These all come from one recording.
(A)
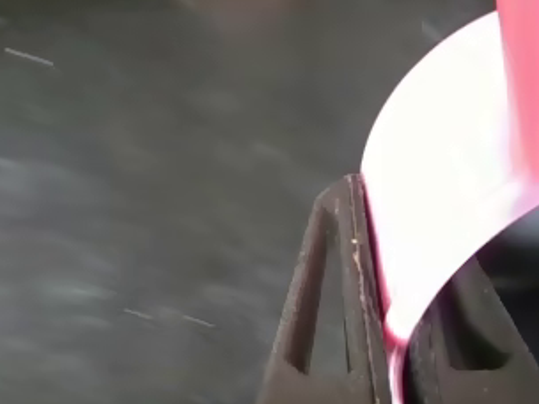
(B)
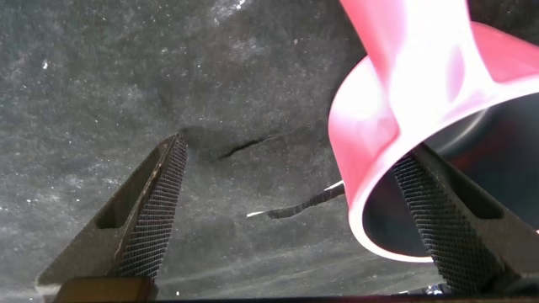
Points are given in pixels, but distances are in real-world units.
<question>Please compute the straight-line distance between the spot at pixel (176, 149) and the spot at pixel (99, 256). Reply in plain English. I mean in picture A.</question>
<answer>Close to 5.7 cm.</answer>
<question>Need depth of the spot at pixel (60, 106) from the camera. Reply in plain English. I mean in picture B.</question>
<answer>Its depth is about 11.3 cm.</answer>
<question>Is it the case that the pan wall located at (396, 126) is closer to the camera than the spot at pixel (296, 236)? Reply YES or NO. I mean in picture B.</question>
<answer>YES</answer>
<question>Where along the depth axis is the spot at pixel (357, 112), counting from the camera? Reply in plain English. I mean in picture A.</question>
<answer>About 21.2 cm from the camera.</answer>
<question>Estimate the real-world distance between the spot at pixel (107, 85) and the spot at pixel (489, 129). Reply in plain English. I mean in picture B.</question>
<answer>It's about 17.0 cm.</answer>
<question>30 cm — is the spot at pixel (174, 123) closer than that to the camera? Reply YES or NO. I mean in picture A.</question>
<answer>YES</answer>
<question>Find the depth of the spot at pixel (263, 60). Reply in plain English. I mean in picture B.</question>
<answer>10.4 cm, roughly.</answer>
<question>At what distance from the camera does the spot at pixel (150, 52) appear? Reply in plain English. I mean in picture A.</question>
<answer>It's about 20.9 cm away.</answer>
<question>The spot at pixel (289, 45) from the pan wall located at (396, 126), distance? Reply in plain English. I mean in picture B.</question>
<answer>Estimated: 5.1 cm.</answer>
